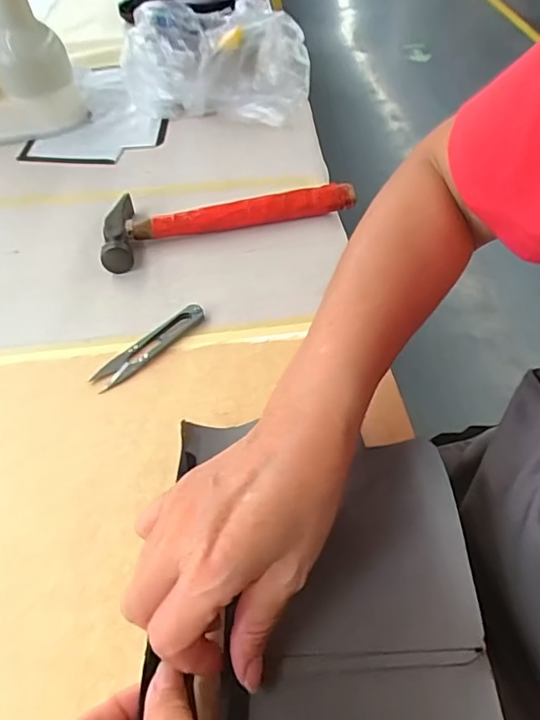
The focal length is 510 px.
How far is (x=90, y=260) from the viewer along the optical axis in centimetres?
48.7

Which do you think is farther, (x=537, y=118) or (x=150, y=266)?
(x=150, y=266)

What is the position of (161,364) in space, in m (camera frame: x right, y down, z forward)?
(-0.085, 0.003, 0.400)

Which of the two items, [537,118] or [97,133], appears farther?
[97,133]

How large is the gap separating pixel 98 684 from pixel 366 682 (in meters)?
0.137

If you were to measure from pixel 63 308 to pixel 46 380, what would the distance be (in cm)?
8.5

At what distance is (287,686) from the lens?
257mm

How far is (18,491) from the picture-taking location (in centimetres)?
33.6

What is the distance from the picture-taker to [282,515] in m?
0.236

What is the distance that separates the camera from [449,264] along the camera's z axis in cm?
34.2

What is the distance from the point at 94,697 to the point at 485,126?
1.240 ft

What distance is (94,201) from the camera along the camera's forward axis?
0.548 meters

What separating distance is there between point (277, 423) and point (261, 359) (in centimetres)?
13.8

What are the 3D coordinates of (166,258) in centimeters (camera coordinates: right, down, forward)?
(-9.6, -9.5, 47.9)

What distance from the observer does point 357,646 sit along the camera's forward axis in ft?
0.886

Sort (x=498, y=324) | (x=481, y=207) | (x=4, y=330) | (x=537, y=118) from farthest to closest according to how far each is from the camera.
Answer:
(x=498, y=324)
(x=4, y=330)
(x=481, y=207)
(x=537, y=118)

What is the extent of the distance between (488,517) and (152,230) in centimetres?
37.2

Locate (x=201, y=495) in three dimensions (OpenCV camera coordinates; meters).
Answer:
(-0.033, 0.065, 0.247)

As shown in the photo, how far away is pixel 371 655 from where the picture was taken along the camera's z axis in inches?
10.42

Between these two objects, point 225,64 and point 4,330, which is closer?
point 4,330

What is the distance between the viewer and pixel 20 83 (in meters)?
0.602

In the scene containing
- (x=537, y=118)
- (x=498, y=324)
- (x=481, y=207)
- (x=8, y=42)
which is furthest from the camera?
(x=498, y=324)

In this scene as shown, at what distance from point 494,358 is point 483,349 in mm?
41
